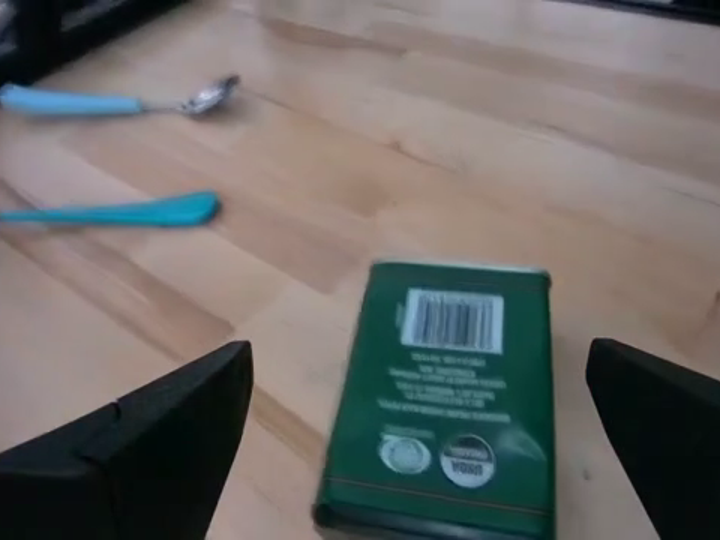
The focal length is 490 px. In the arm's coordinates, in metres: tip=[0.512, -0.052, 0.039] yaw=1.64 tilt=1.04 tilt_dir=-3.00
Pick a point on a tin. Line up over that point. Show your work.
Tin: pixel (441, 398)
Where the gripper would land: (428, 405)
Error right in the picture ≈ 0.003 m
Error up in the picture ≈ 0.002 m
Picture right, in the arm's axes = (cos(yaw), sin(yaw)) = (cos(1.64), sin(1.64)) = (-0.069, 0.998)
Picture up, in the arm's axes = (-sin(yaw), cos(yaw)) = (-0.998, -0.069)
Move = error right * picture right + error up * picture up = 0.003 * (-0.069, 0.998) + 0.002 * (-0.998, -0.069) = (-0.002, 0.003) m
Goal = tip + move = (0.512, -0.052) + (-0.002, 0.003) = (0.510, -0.049) m
Length of the move = sqrt((-0.002)^2 + 0.003^2) = 0.004 m
Lined up before moving (within 0.02 m)? 0.004 < 0.02, so yes
